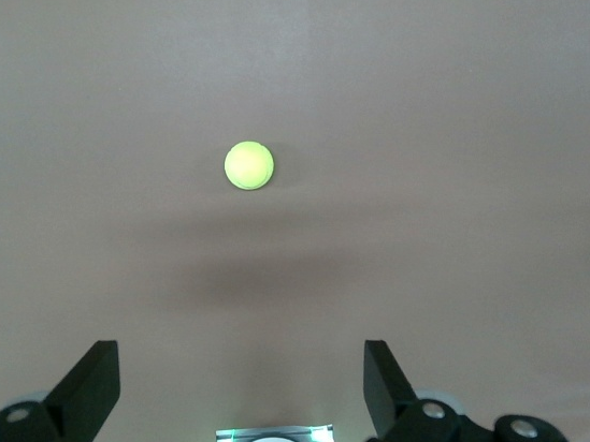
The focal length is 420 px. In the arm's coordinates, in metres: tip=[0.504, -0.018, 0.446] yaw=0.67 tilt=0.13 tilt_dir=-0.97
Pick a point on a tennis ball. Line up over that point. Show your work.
Tennis ball: at (250, 165)
Where the gripper would land: (263, 172)
Offset right in the image: about -0.016 m
Offset up in the image: about 0.010 m
Image right, in the arm's axes = (cos(yaw), sin(yaw)) = (cos(0.67), sin(0.67)) = (0.784, 0.621)
Image up, in the arm's axes = (-sin(yaw), cos(yaw)) = (-0.621, 0.784)
Move = offset right * image right + offset up * image up = -0.016 * (0.784, 0.621) + 0.010 * (-0.621, 0.784) = (-0.019, -0.002) m
Goal = tip + move = (0.504, -0.018) + (-0.019, -0.002) = (0.485, -0.020) m
Length of the move = sqrt((-0.019)^2 + (-0.002)^2) = 0.019 m
Lined up before the move (within 0.02 m)? 0.019 < 0.02, so yes
